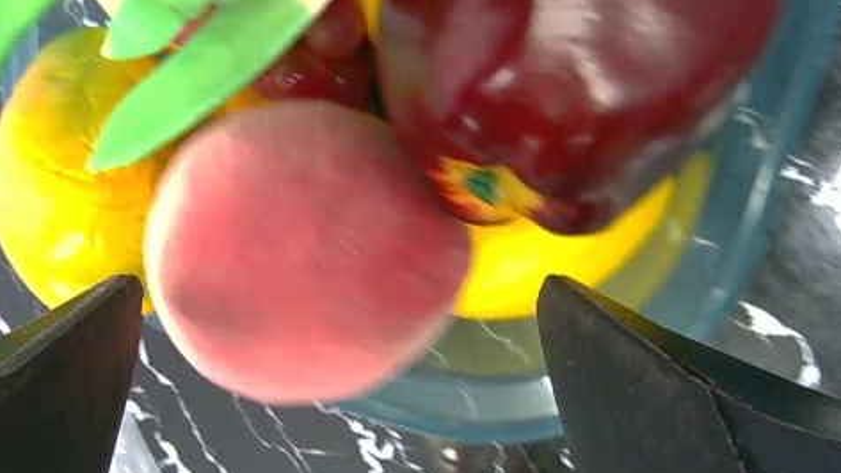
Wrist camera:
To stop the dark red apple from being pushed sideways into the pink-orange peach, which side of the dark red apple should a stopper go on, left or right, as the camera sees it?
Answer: left
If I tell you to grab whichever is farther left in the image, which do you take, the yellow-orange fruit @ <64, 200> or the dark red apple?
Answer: the yellow-orange fruit
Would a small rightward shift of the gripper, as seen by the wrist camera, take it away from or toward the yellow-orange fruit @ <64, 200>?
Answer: away from
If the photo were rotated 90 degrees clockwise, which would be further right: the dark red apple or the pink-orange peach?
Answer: the dark red apple
